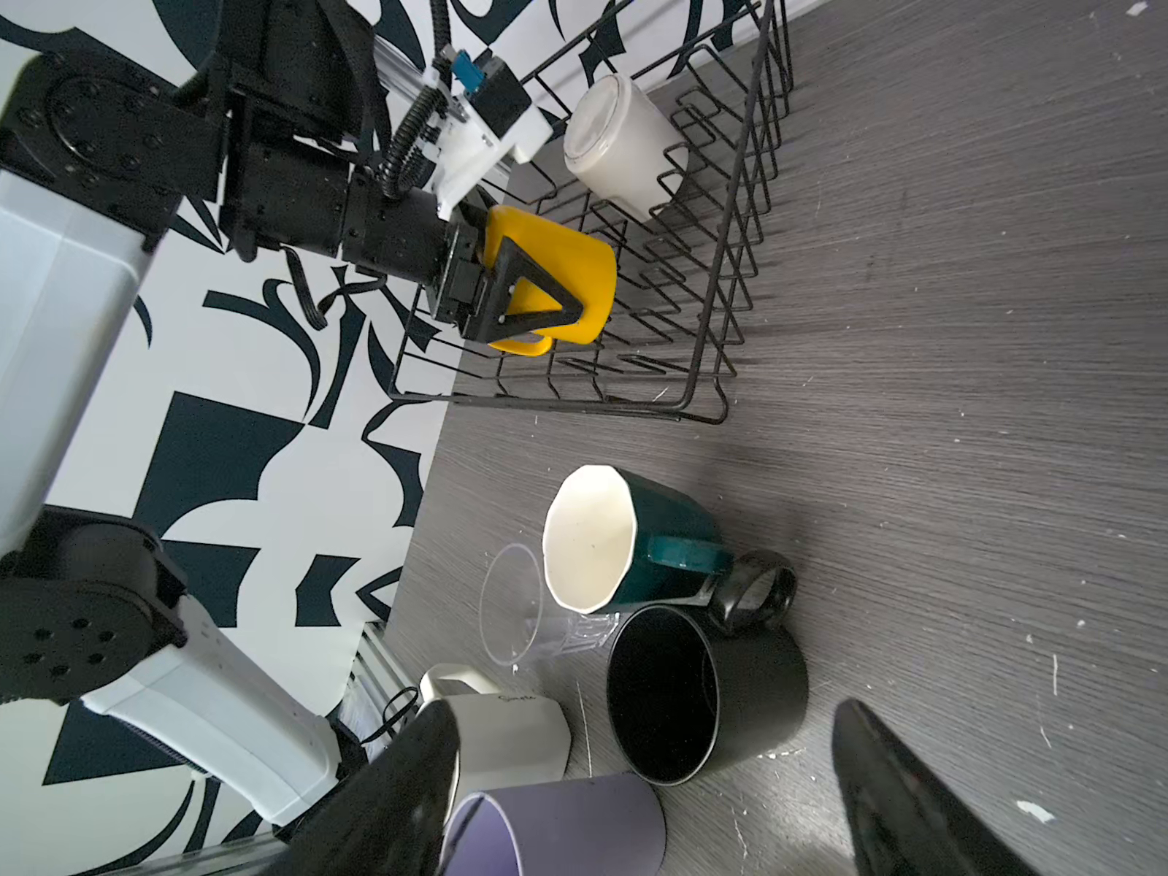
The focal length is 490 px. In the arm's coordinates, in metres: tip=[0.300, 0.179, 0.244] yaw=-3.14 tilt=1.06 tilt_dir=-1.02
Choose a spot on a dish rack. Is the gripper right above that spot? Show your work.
Dish rack: at (655, 366)
Going straight down, the gripper lands at: (961, 680)
Error right in the picture ≈ -0.197 m
Error up in the picture ≈ 0.238 m
Picture right, in the arm's axes = (cos(yaw), sin(yaw)) = (cos(-3.14), sin(-3.14)) = (-1.000, -0.002)
Picture up, in the arm's axes = (-sin(yaw), cos(yaw)) = (0.002, -1.000)
Move = error right × picture right + error up × picture up = -0.197 × (-1.000, -0.002) + 0.238 × (0.002, -1.000) = (0.197, -0.238) m
Target = tip + move = (0.300, 0.179) + (0.197, -0.238) = (0.497, -0.059) m
Length of the move = √(0.197² + (-0.238)²) = 0.309 m
Lined up (within 0.02 m)? 0.309 ≥ 0.02, so no
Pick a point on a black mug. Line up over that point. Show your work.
Black mug: at (718, 725)
Going straight down, the gripper lands at: (961, 680)
Error right in the picture ≈ -0.085 m
Error up in the picture ≈ -0.019 m
Picture right, in the arm's axes = (cos(yaw), sin(yaw)) = (cos(-3.14), sin(-3.14)) = (-1.000, -0.002)
Picture up, in the arm's axes = (-sin(yaw), cos(yaw)) = (0.002, -1.000)
Move = error right × picture right + error up × picture up = -0.085 × (-1.000, -0.002) + (-0.019) × (0.002, -1.000) = (0.085, 0.019) m
Target = tip + move = (0.300, 0.179) + (0.085, 0.019) = (0.385, 0.198) m
Length of the move = √(0.085² + 0.019²) = 0.087 m
Lined up to begin with (within 0.02 m)? 0.087 ≥ 0.02, so no
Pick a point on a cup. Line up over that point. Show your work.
Cup: at (601, 552)
Going straight down, the gripper lands at: (961, 680)
Error right in the picture ≈ -0.188 m
Error up in the picture ≈ 0.071 m
Picture right, in the arm's axes = (cos(yaw), sin(yaw)) = (cos(-3.14), sin(-3.14)) = (-1.000, -0.002)
Picture up, in the arm's axes = (-sin(yaw), cos(yaw)) = (0.002, -1.000)
Move = error right × picture right + error up × picture up = -0.188 × (-1.000, -0.002) + 0.071 × (0.002, -1.000) = (0.188, -0.071) m
Target = tip + move = (0.300, 0.179) + (0.188, -0.071) = (0.488, 0.108) m
Length of the move = √(0.188² + (-0.071)²) = 0.201 m
Lined up to begin with (within 0.02 m)? 0.201 ≥ 0.02, so no
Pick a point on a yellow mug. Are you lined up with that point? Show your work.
Yellow mug: at (577, 260)
Going straight down, the gripper lands at: (961, 680)
Error right in the picture ≈ -0.170 m
Error up in the picture ≈ 0.264 m
Picture right, in the arm's axes = (cos(yaw), sin(yaw)) = (cos(-3.14), sin(-3.14)) = (-1.000, -0.002)
Picture up, in the arm's axes = (-sin(yaw), cos(yaw)) = (0.002, -1.000)
Move = error right × picture right + error up × picture up = -0.170 × (-1.000, -0.002) + 0.264 × (0.002, -1.000) = (0.171, -0.264) m
Target = tip + move = (0.300, 0.179) + (0.171, -0.264) = (0.471, -0.085) m
Length of the move = √(0.171² + (-0.264)²) = 0.315 m
Lined up (within 0.02 m)? 0.315 ≥ 0.02, so no
